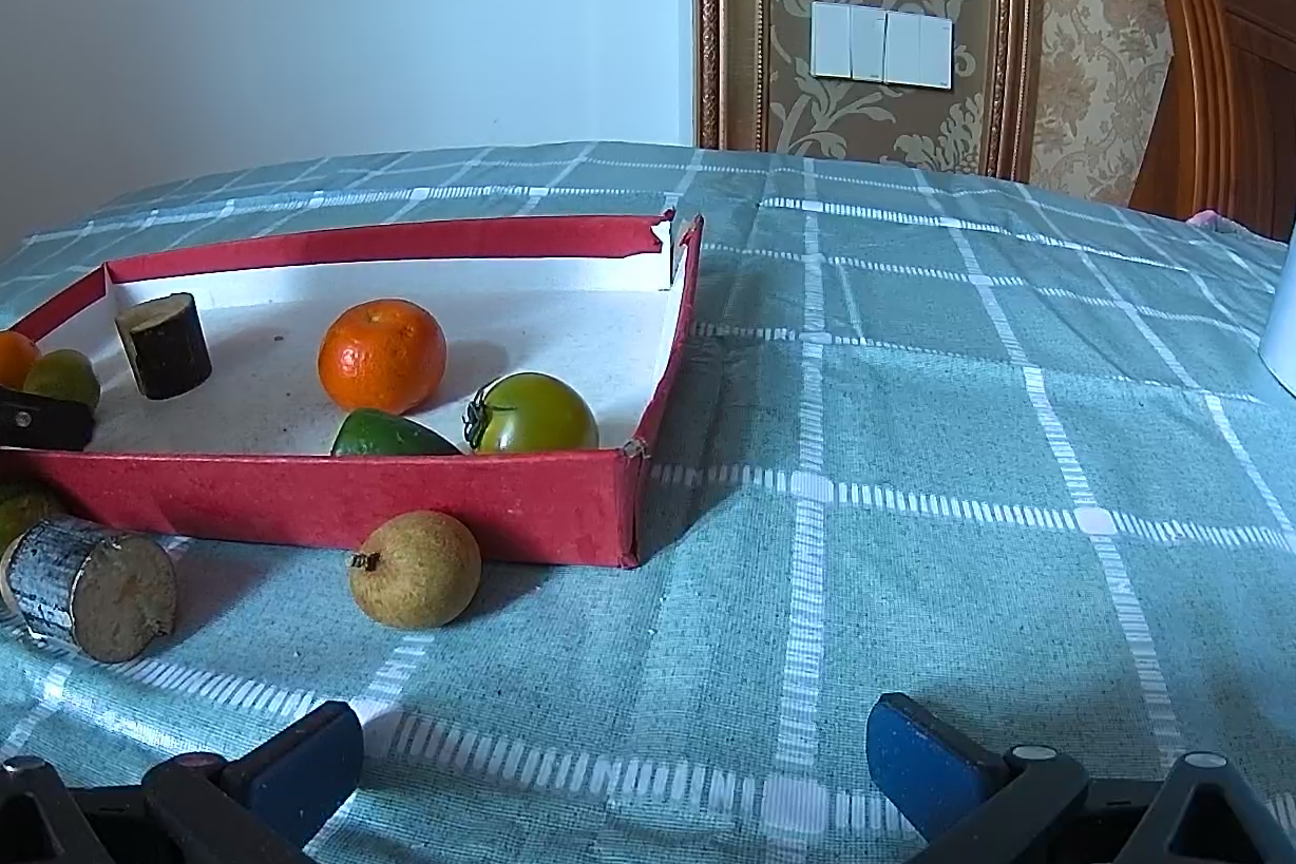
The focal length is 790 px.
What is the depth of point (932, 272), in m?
0.373
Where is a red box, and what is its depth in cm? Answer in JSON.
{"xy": [585, 301], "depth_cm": 32.9}
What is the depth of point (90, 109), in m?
0.771
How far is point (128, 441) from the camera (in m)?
0.258
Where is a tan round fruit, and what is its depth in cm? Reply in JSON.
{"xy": [415, 572], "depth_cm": 17.0}
